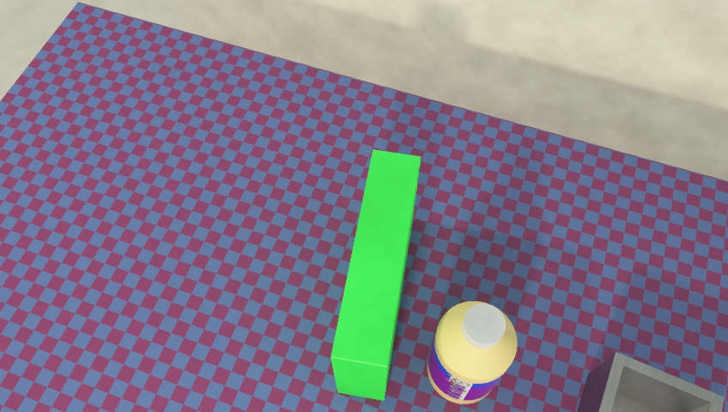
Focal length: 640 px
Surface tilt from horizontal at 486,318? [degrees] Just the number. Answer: 0
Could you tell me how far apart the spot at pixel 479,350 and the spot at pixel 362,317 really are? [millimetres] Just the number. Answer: 89
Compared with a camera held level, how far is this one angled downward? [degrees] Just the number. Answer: 62
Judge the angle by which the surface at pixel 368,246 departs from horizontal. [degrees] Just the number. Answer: 0
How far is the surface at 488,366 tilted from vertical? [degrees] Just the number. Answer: 35
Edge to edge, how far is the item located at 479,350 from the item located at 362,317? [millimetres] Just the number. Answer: 33
